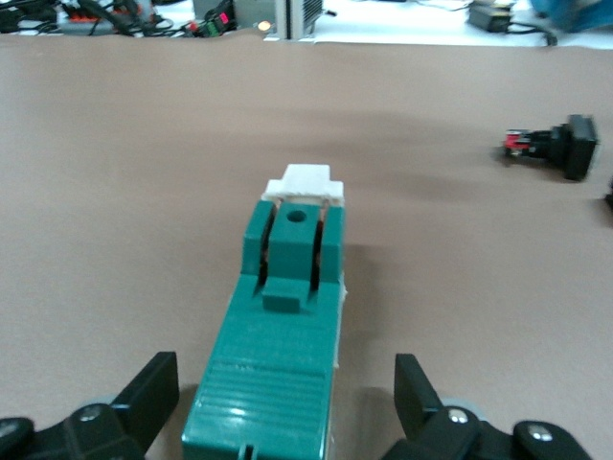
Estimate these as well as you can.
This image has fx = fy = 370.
camera depth of the switch at (x=287, y=326) (cm) = 14
camera depth of the surface at (x=55, y=228) (cm) = 23
camera depth of the surface at (x=393, y=125) (cm) = 36
camera depth of the surface at (x=233, y=111) (cm) = 38
camera depth of the surface at (x=541, y=399) (cm) = 15
camera depth of the surface at (x=96, y=264) (cm) = 21
depth to the surface at (x=205, y=191) (cm) = 27
